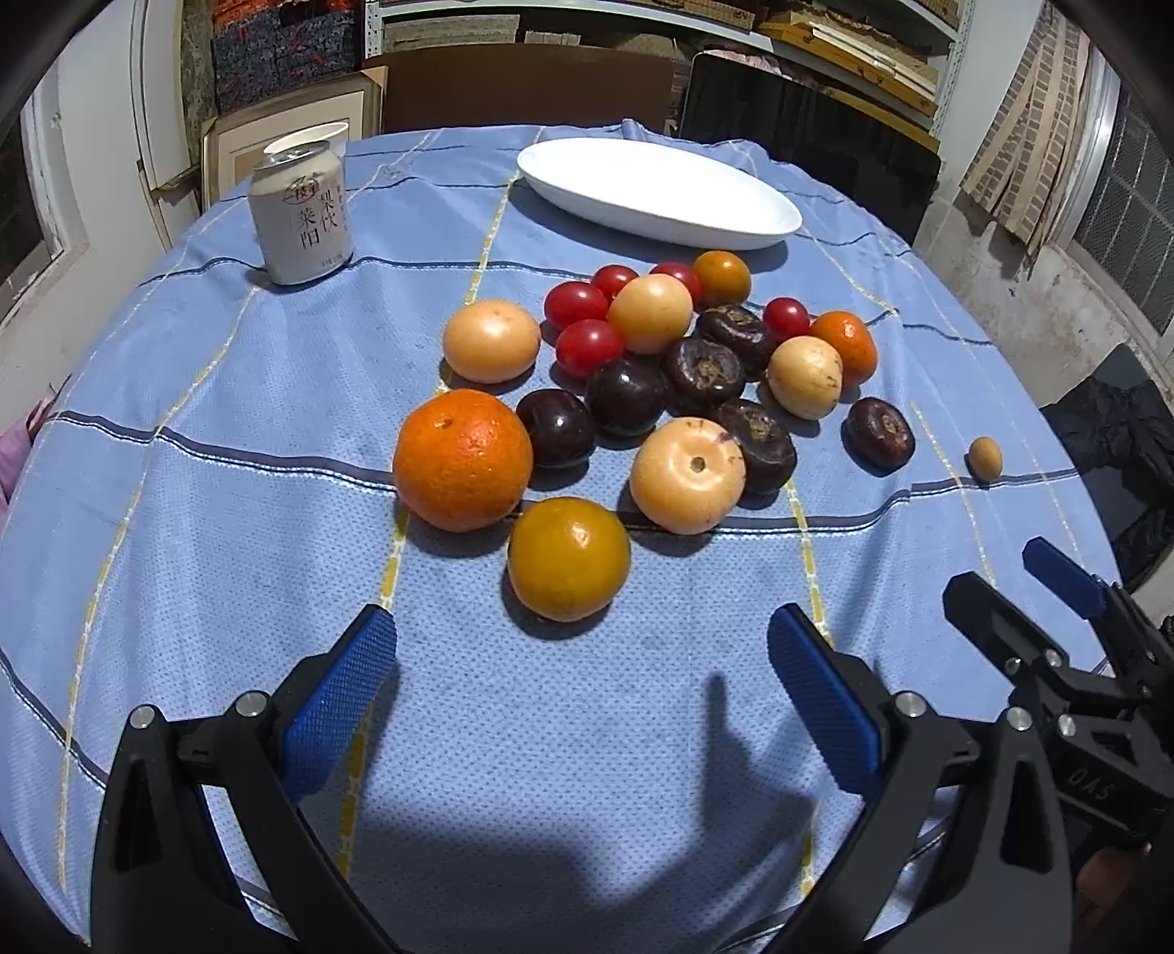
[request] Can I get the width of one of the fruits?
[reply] Around 33 millimetres
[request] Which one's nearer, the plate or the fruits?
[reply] The fruits
